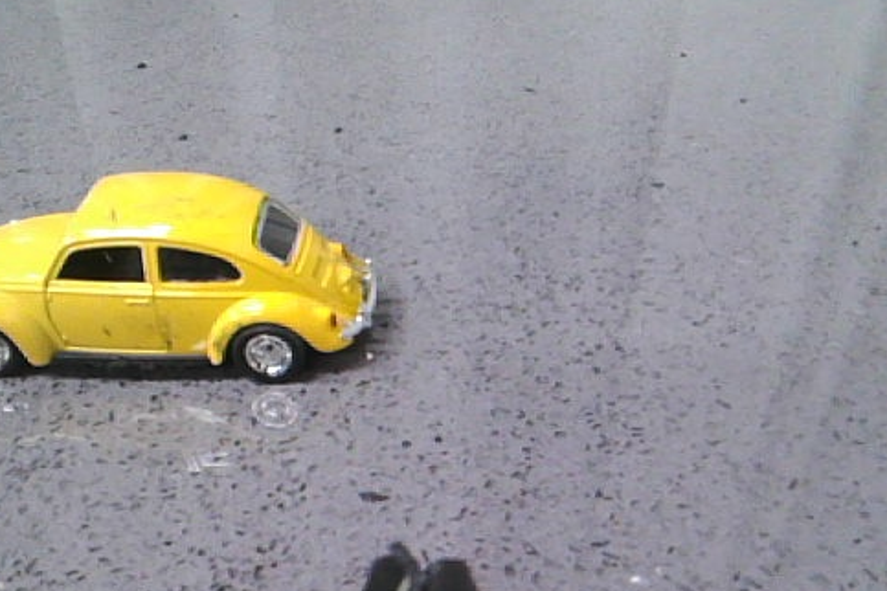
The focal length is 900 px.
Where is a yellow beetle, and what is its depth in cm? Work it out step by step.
Pixel: (155, 279)
Opposite edges: (150, 356), (154, 172)
Span in the image = √((154 − 150)² + (356 − 172)²) = 184 px
Real span ≈ 4.8 cm
Depth = focal length × real span / span in the image = 900 × 4.8 / 184 = 23.5 cm
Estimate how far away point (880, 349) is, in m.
0.240
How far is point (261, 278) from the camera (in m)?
0.217
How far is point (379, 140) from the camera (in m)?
0.355
